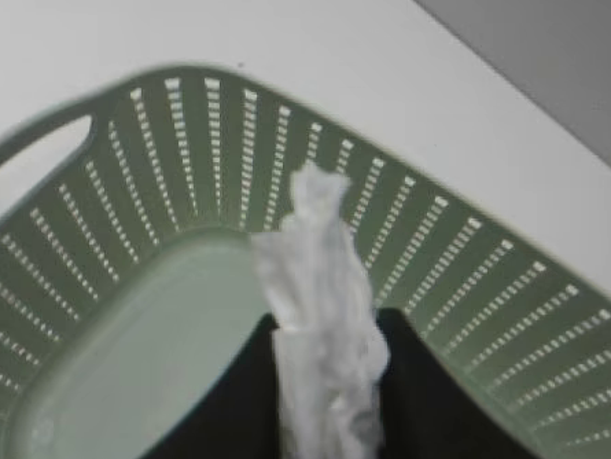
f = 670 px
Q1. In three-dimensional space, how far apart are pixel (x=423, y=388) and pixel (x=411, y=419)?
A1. 8 millimetres.

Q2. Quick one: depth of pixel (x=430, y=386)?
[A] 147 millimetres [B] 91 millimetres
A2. B

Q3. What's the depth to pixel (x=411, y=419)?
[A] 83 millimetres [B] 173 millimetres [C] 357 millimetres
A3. A

